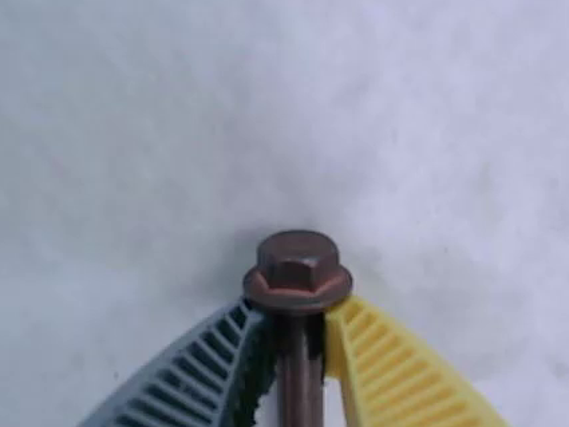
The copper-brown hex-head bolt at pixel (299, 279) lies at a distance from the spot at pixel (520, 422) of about 72 millimetres.
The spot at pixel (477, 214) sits 134 millimetres from the camera.
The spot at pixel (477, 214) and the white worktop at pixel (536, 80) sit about 32 millimetres from each other.
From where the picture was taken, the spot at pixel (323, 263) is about 119 millimetres away.
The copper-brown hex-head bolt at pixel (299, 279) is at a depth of 118 millimetres.
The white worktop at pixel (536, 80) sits 127 millimetres from the camera.
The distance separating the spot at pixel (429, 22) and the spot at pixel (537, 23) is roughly 23 millimetres.
